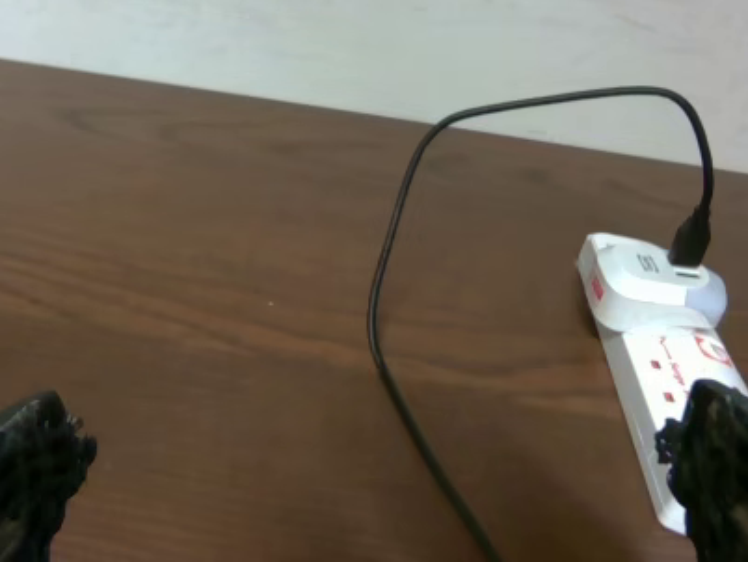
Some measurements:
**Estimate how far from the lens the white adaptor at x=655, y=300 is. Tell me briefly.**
Roughly 33.6 cm from the viewpoint.

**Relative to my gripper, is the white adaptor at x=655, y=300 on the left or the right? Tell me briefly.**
Right for the white adaptor at x=655, y=300.

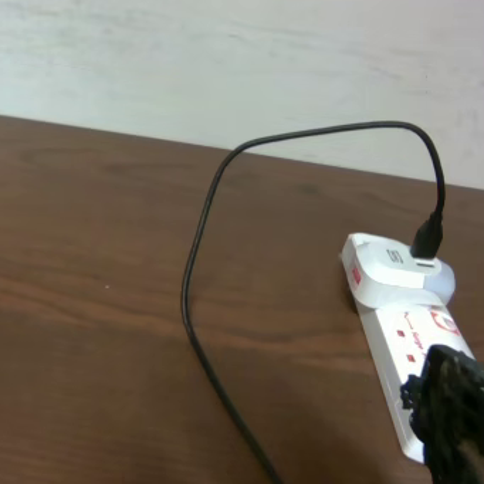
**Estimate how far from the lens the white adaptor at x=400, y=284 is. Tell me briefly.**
Roughly 33.5 cm from the viewpoint.

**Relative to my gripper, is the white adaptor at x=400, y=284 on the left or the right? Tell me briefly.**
Right for the white adaptor at x=400, y=284.

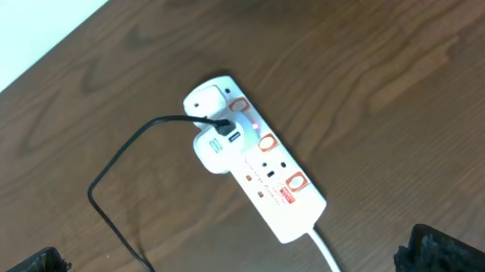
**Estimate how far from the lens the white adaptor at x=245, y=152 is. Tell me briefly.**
Roughly 36.1 cm from the viewpoint.

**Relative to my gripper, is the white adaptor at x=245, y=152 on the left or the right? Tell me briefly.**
Right for the white adaptor at x=245, y=152.

